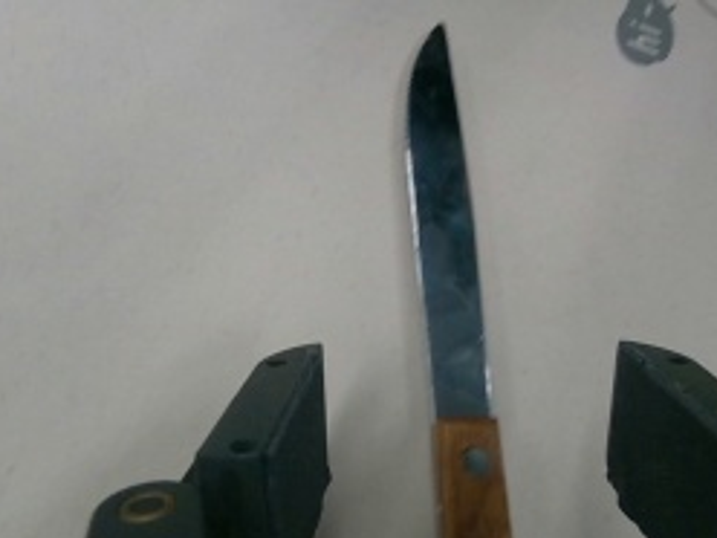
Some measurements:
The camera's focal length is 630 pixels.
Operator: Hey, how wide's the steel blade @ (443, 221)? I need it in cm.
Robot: Maybe 1.4 cm.
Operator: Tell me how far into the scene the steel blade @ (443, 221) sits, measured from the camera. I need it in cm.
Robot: Estimated at 15.0 cm.
